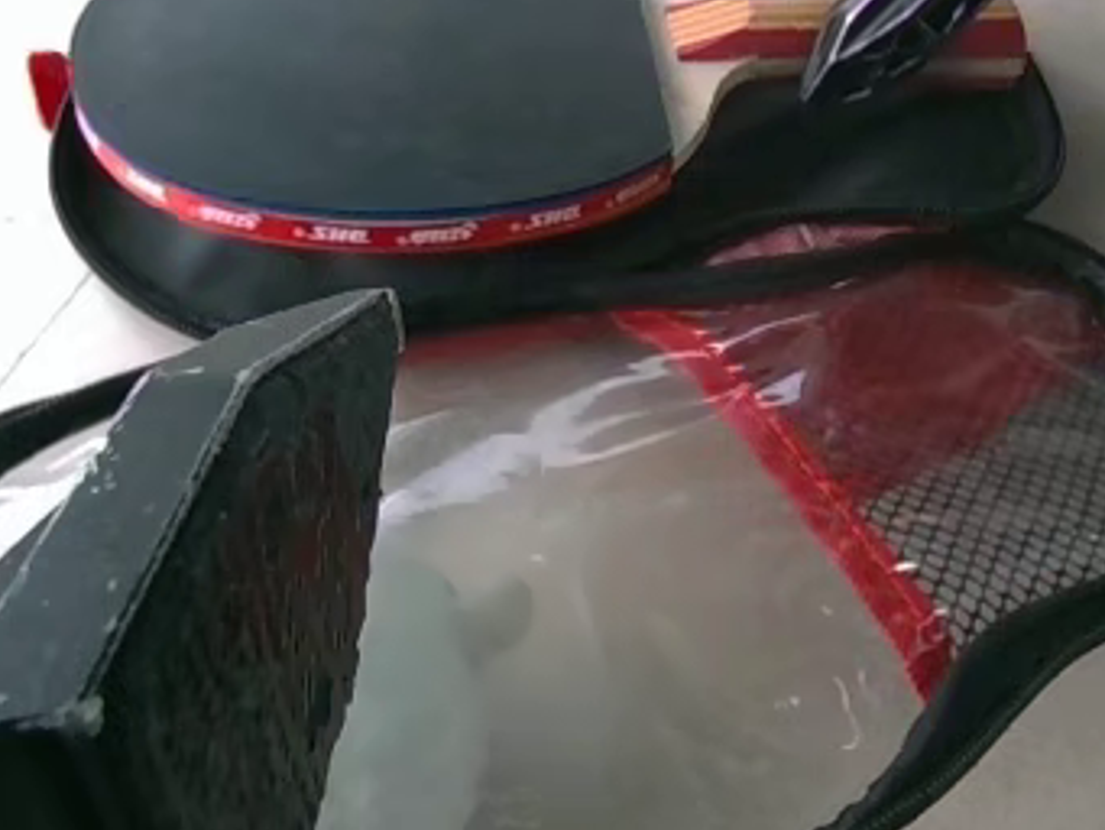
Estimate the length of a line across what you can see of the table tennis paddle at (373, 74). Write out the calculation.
True size ≈ 17.7 cm
Opposite edges: (69, 74), (792, 74)
Size in pixels = 792 − 69 = 723 px
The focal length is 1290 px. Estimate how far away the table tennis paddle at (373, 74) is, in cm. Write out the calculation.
Depth = focal length × true size ÷ size in pixels = 1290 × 17.7 ÷ 723 = 31.6 cm
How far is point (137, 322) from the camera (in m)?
0.302
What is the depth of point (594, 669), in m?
0.250
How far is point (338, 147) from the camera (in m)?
0.292
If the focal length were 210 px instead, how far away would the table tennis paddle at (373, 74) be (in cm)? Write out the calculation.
Depth = focal length × true size ÷ size in pixels = 210 × 17.7 ÷ 723 = 5.1 cm
